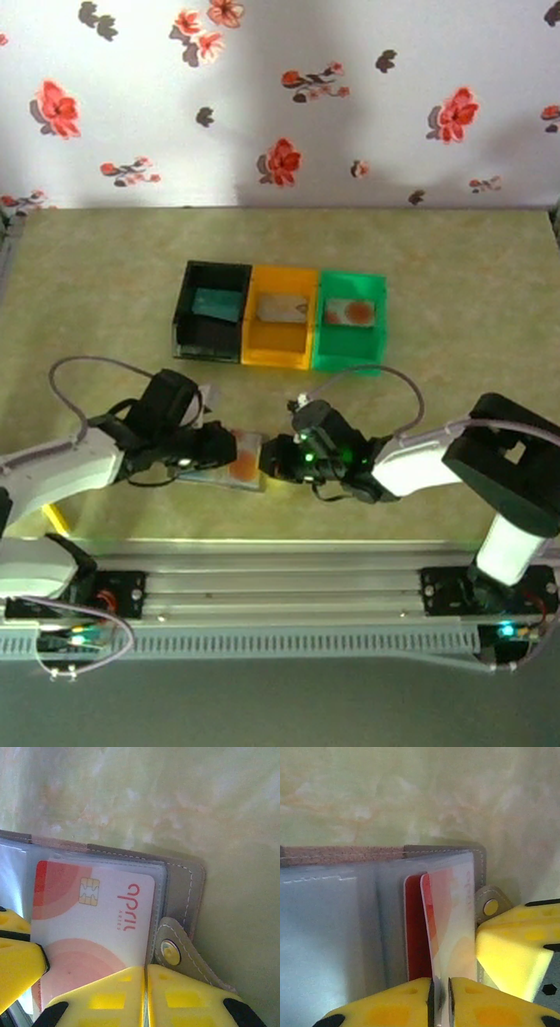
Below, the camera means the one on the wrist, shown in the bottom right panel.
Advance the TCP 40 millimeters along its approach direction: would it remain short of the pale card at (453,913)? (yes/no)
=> no
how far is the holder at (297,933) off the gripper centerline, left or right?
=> Best guess: 4.8 centimeters to the left.
